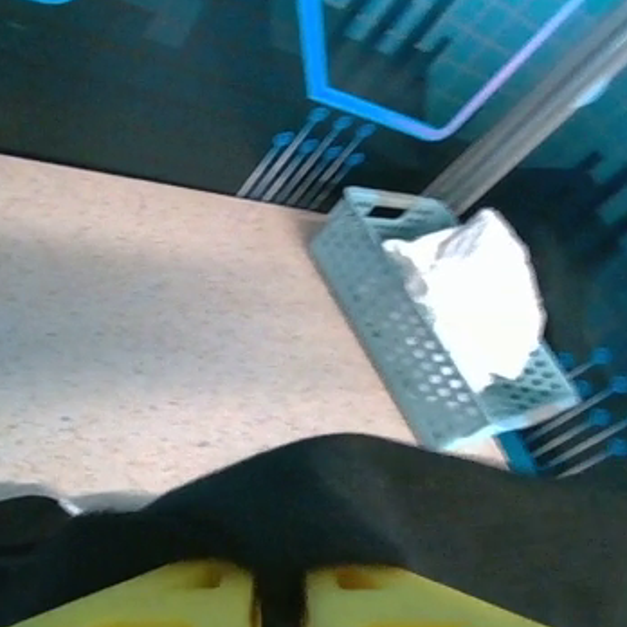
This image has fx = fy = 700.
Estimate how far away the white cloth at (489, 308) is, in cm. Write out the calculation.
Actual size: about 18.3 cm
Edge pixels: (445, 230), (524, 370)
Apparent size = sqrt((524 - 445)^2 + (370 - 230)^2) = 161 px
Depth = focal length * actual size / apparent size = 700 * 18.3 / 161 = 79.6 cm
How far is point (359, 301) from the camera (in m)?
0.736
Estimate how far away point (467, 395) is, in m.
0.652
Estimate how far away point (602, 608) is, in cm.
11.8
